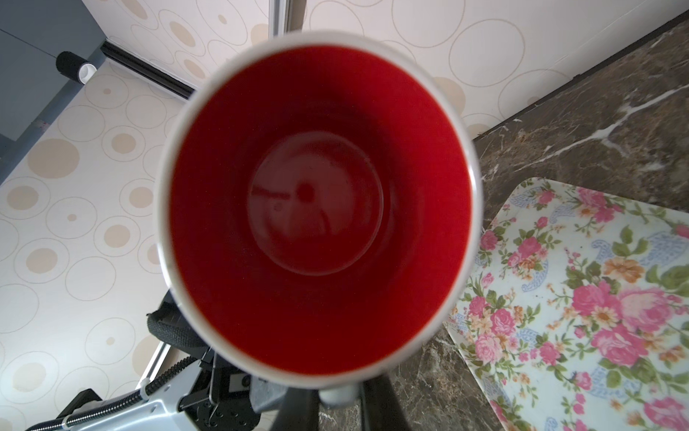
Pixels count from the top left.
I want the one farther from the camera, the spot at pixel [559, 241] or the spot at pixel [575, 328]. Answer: spot at pixel [559, 241]
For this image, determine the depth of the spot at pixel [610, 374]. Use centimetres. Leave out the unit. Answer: 19.0
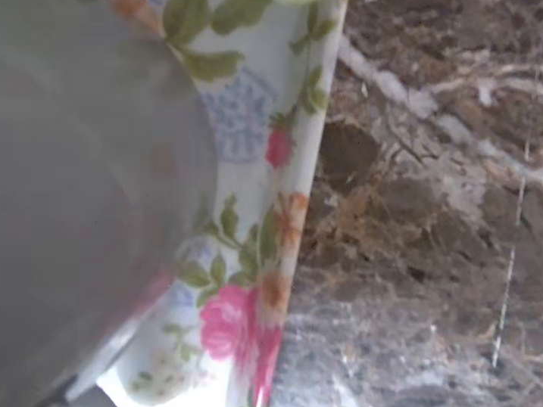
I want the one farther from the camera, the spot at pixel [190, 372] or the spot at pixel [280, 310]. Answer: spot at pixel [190, 372]
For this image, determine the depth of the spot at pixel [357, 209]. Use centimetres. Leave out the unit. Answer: 13.1
